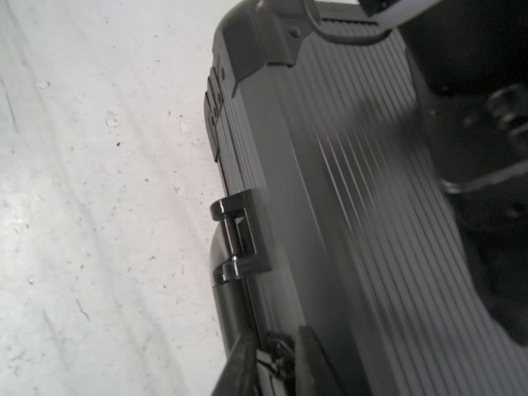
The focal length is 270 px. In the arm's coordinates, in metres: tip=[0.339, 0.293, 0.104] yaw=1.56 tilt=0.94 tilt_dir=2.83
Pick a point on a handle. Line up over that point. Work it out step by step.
Handle: at (229, 308)
Going straight down, the gripper lands at: (291, 347)
Gap right in the image: about -0.011 m
Gap up in the image: about 0.013 m
Image right, in the arm's axes = (cos(yaw), sin(yaw)) = (cos(1.56), sin(1.56)) = (0.011, 1.000)
Image up, in the arm's axes = (-sin(yaw), cos(yaw)) = (-1.000, 0.011)
Move = gap right * image right + gap up * image up = -0.011 * (0.011, 1.000) + 0.013 * (-1.000, 0.011) = (-0.013, -0.011) m
Goal = tip + move = (0.339, 0.293) + (-0.013, -0.011) = (0.326, 0.282) m
Length of the move = sqrt((-0.013)^2 + (-0.011)^2) = 0.017 m
Lined up already (within 0.02 m)? 0.017 < 0.02, so yes
